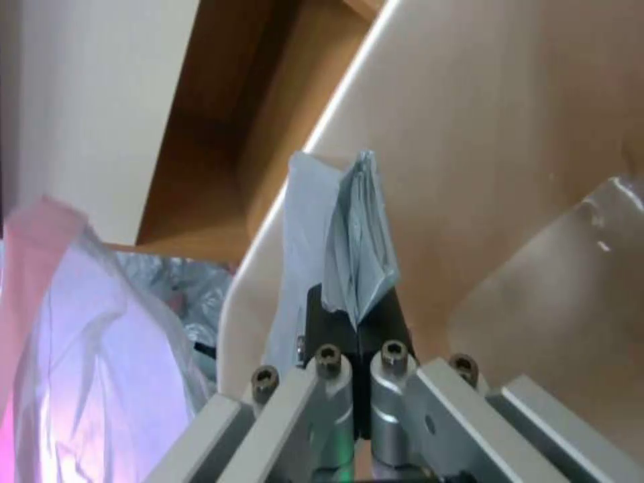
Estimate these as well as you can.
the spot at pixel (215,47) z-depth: 0.687 m
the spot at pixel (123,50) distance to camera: 0.335 m
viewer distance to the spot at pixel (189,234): 0.569 m
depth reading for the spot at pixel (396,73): 0.185 m
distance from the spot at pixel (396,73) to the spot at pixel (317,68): 0.383 m
